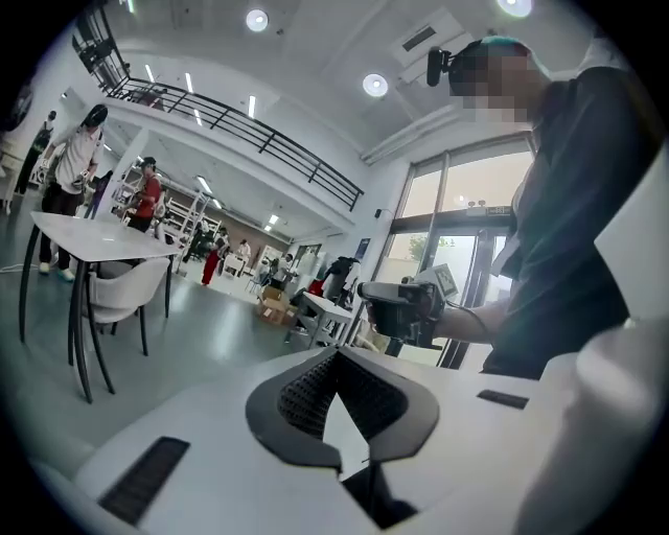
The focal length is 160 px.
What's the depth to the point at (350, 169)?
3.91 m
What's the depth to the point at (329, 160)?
3.61 m
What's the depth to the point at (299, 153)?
3.16 m
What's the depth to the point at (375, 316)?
0.29 m
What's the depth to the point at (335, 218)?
3.56 m
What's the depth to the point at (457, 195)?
2.10 m
